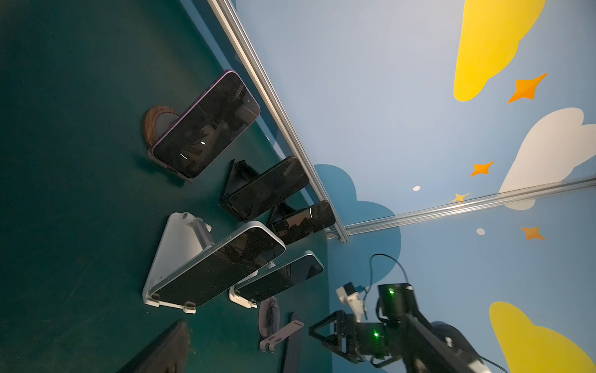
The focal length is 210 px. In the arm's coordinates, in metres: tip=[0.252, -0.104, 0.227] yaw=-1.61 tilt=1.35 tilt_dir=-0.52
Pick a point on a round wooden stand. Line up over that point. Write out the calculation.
Round wooden stand: at (154, 123)
Where the gripper would land: (64, 329)
Error right in the picture ≈ -0.014 m (as if seen from straight overhead; perspective puts the point's pixel right of the landing spot)
Error up in the picture ≈ 0.222 m
Picture right, in the arm's axes = (cos(yaw), sin(yaw)) = (cos(-1.61), sin(-1.61)) = (-0.039, -0.999)
Picture up, in the arm's axes = (-sin(yaw), cos(yaw)) = (0.999, -0.039)
Move = error right × picture right + error up × picture up = -0.014 × (-0.039, -0.999) + 0.222 × (0.999, -0.039) = (0.222, 0.005) m
New position = tip + move = (0.252, -0.104) + (0.222, 0.005) = (0.474, -0.099) m
Distance to move = √(0.222² + 0.005²) = 0.222 m
Lined up to begin with (within 0.02 m)? 0.222 ≥ 0.02, so no
